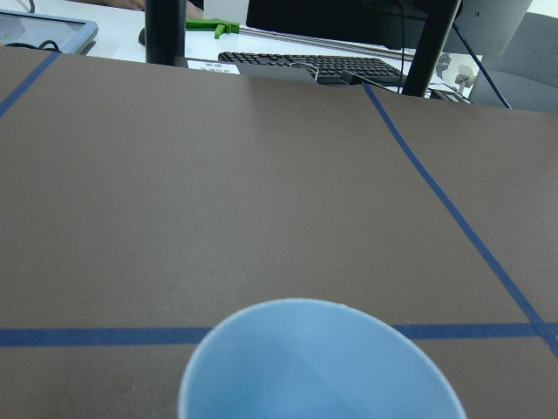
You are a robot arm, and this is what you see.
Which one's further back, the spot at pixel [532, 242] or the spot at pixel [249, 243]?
spot at pixel [532, 242]

